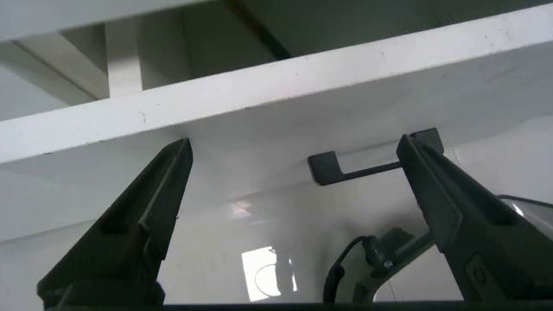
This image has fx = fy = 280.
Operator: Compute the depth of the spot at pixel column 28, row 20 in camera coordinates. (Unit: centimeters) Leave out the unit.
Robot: 12.9
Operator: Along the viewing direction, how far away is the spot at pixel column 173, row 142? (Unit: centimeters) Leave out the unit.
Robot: 12.3
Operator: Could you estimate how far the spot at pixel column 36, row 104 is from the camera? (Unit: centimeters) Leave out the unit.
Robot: 18.2
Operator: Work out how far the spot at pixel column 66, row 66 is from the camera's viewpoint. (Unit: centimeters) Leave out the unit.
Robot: 16.2
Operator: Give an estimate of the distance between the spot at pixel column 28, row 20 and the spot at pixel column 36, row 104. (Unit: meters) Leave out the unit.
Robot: 0.073
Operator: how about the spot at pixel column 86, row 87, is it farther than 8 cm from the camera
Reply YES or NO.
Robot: YES
